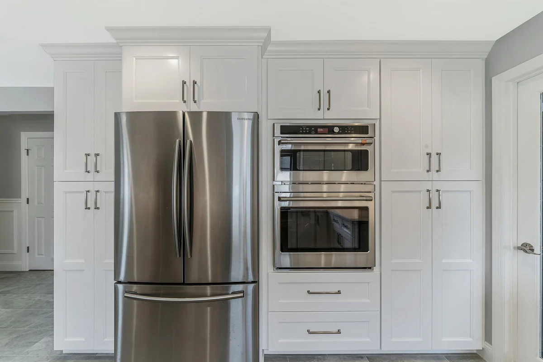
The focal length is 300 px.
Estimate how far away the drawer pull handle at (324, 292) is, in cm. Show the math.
Opposite edges: (306, 292), (341, 292)
Real size ≈ 24.6 cm
Size in the image = 341 - 306 = 35 px
Distance = focal length · real size / size in the image = 300 · 24.6 / 35 = 210.9 cm
